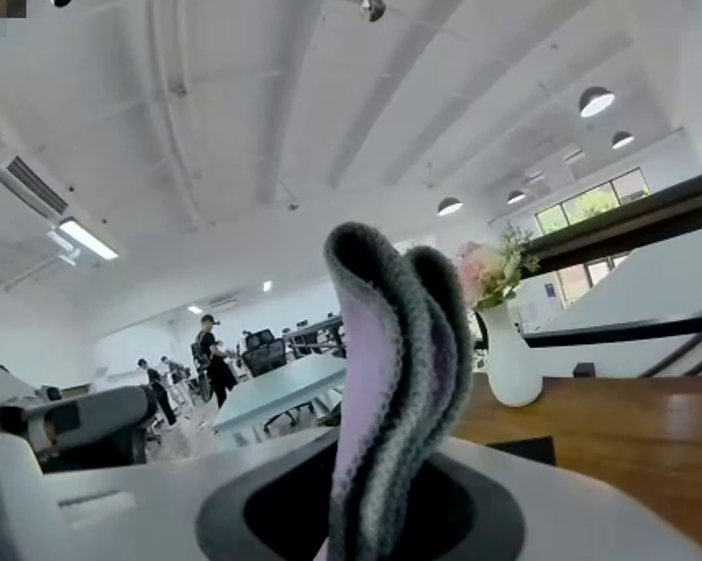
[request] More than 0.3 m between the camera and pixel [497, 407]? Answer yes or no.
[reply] Yes
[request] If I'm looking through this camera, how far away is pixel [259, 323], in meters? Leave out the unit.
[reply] 5.44
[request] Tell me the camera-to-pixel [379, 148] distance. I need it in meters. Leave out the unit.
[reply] 4.53
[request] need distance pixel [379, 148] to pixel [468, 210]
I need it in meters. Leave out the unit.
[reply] 2.93
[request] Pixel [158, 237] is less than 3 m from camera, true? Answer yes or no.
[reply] No
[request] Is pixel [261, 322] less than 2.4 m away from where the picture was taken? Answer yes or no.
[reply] No
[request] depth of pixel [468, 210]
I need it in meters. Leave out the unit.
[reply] 5.97
